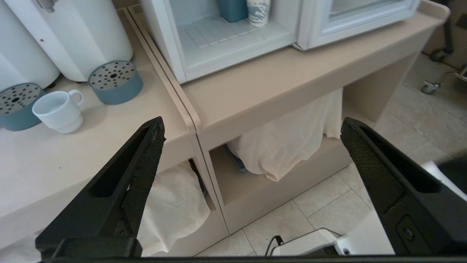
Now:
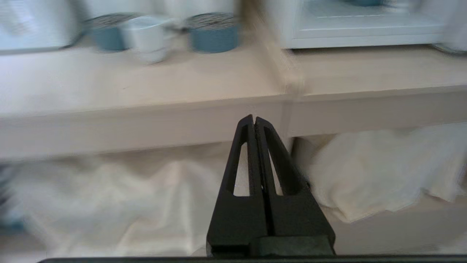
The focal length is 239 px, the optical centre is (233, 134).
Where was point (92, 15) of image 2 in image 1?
out of view
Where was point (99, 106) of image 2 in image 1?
[44, 193]
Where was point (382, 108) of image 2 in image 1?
[264, 111]
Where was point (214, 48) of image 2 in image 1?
[123, 98]
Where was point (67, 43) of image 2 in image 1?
out of view
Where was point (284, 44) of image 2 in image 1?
[180, 80]
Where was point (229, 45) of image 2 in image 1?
[135, 90]
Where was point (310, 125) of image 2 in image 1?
[219, 139]
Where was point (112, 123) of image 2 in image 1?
[61, 199]
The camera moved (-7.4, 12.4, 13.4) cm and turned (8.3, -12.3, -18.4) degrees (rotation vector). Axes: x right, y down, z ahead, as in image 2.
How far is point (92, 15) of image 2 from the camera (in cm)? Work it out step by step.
Match in image 1: out of view, so can't triangulate
Depth by eye ≈ 59.8 cm
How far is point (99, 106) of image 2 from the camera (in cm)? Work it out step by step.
Match in image 1: (44, 193)
Lens distortion: small
Corrected for the turn = (44, 193) rotated by (-8.3, 12.3, 18.4) degrees = (99, 171)
Disparity in y = 171 - 106 = 65 px
Pixels from centre = 171 - 134 = 37 px
Depth = (focal length × move down - pixels from centre × move ahead) / disparity = (239 × 12.4 - 37 × 13.4) / 65 = (2963.6 - 495.8) / 65 = 2467.8 / 65 = 38.0 cm
